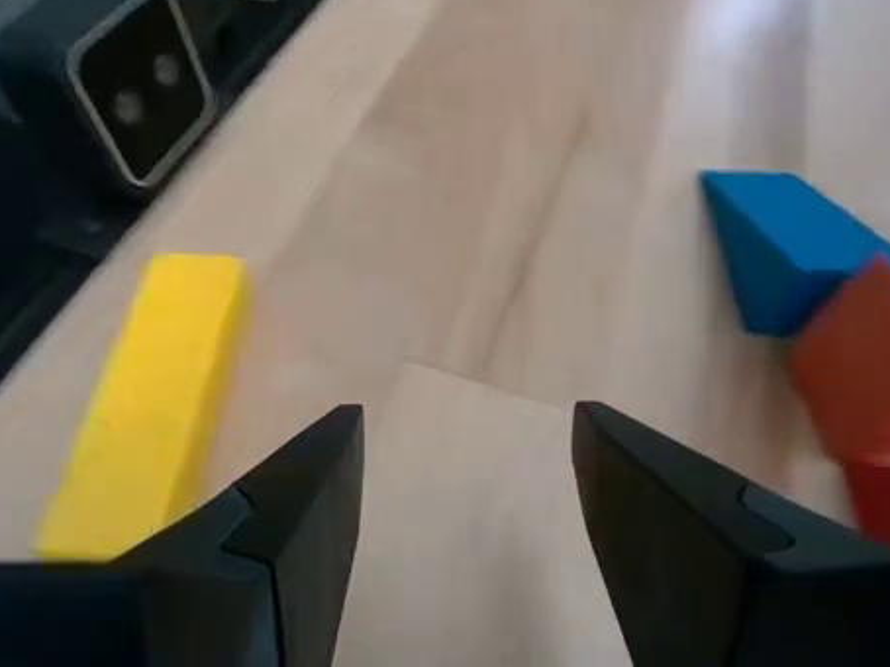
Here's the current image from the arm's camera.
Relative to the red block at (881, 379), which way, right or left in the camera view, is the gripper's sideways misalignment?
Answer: left
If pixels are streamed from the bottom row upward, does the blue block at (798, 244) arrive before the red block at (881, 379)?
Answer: no
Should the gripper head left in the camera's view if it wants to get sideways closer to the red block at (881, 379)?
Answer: no
